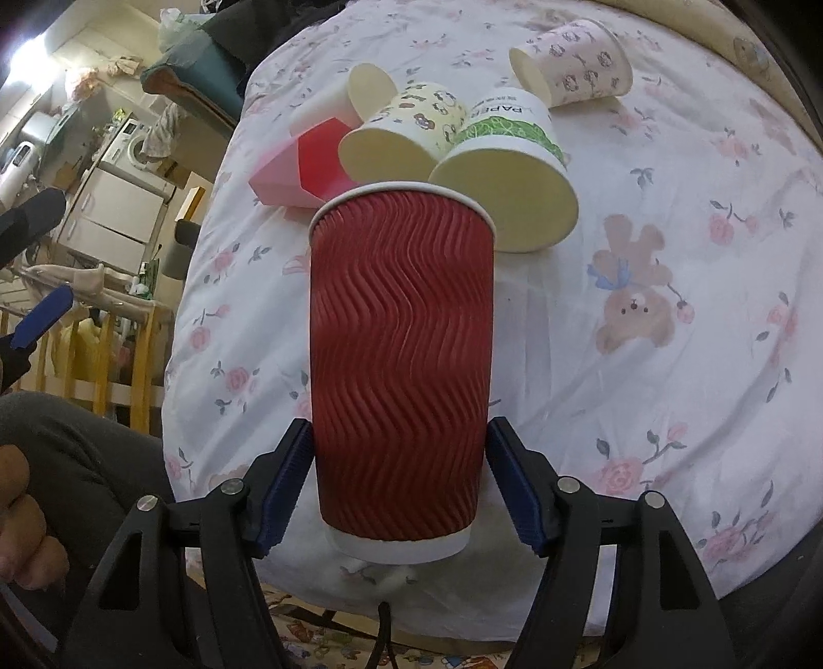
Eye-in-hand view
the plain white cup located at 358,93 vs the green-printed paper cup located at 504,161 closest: The green-printed paper cup.
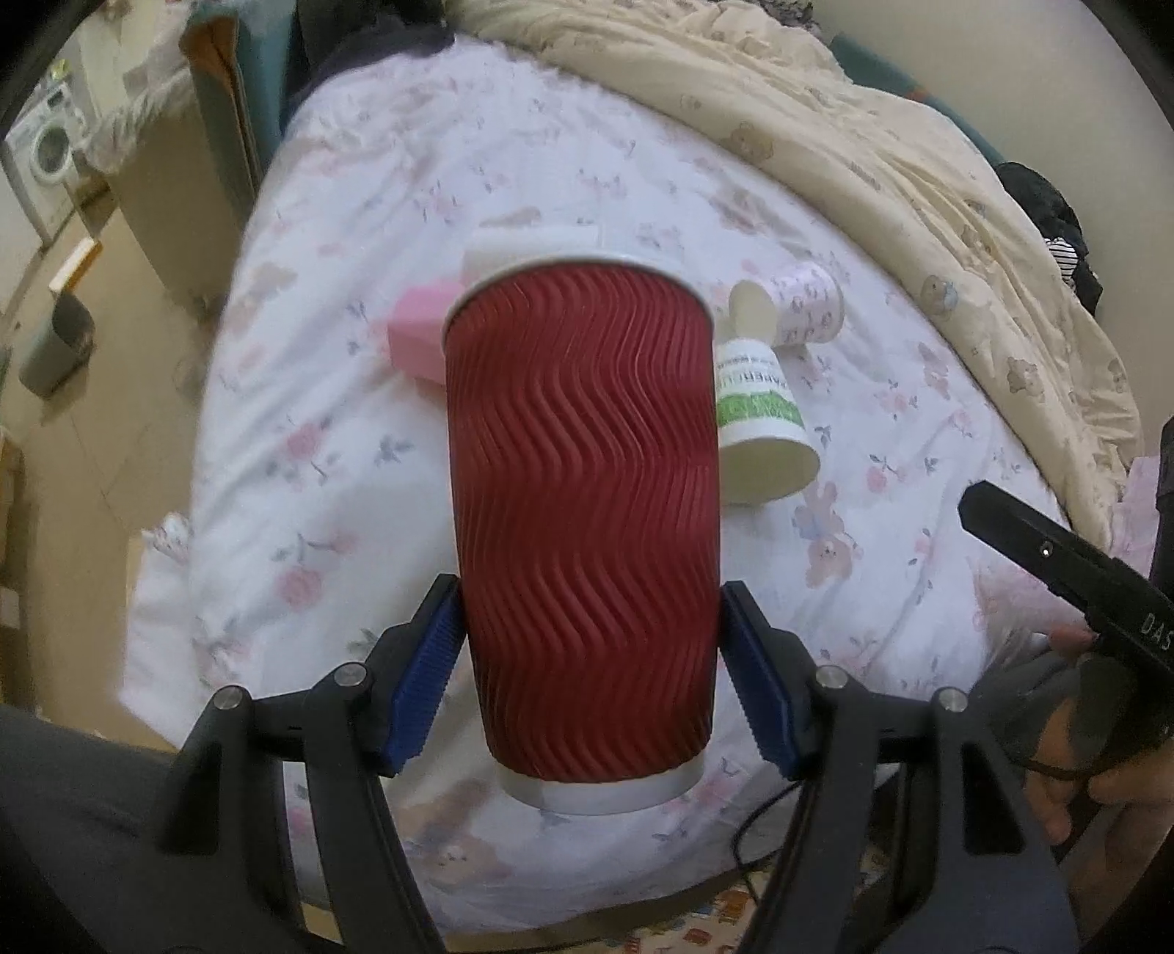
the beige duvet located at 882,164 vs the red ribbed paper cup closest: The red ribbed paper cup.
